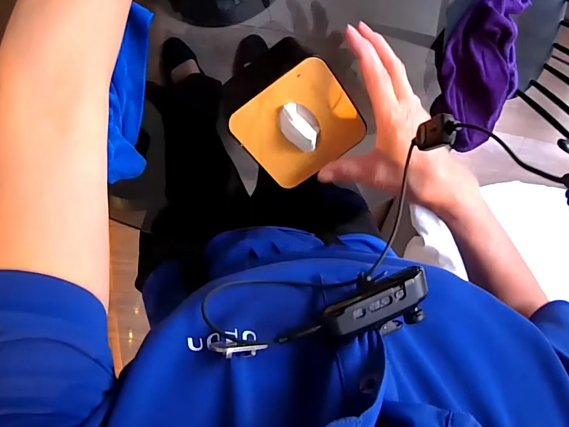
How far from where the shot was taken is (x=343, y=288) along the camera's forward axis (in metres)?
0.25

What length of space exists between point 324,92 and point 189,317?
23.0 centimetres

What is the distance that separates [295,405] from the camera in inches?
6.95

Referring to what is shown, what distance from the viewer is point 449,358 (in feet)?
0.66

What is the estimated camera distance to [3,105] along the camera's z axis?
0.484 ft

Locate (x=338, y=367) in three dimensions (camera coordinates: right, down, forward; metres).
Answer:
(0.028, 0.075, 0.178)

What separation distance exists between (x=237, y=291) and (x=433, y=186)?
181mm

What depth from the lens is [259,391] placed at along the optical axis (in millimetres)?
174

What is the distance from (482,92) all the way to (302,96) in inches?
10.00

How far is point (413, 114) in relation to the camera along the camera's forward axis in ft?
1.02

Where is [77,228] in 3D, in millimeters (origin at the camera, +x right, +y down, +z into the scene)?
(-93, 9, 159)

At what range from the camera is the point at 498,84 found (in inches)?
16.33

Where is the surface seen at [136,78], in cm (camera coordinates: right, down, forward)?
(-15.3, -14.0, 36.8)

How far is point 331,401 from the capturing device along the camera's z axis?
0.539 feet

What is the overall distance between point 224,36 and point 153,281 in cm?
81.0

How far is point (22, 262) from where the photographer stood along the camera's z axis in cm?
13.3
